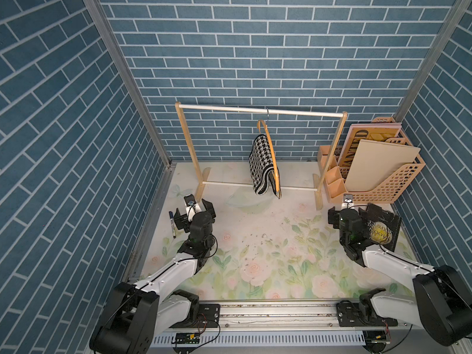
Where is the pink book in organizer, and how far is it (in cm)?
(357, 132), 97.3 cm
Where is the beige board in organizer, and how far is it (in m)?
(375, 159), 0.928 m
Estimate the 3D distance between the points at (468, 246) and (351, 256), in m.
0.399
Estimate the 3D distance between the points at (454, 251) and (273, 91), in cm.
90.9
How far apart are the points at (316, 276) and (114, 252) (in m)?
0.779
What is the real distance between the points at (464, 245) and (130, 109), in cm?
135.7
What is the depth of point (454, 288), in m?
0.439
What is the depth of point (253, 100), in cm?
98.5
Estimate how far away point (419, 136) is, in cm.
93.0
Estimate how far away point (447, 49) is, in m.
0.789
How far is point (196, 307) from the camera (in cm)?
67.5
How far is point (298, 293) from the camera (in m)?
0.814
